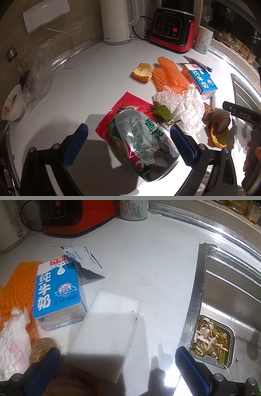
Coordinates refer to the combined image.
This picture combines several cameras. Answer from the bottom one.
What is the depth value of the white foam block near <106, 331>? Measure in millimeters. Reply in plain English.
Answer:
152 mm from the camera.
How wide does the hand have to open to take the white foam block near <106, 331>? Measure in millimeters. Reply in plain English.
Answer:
63 mm
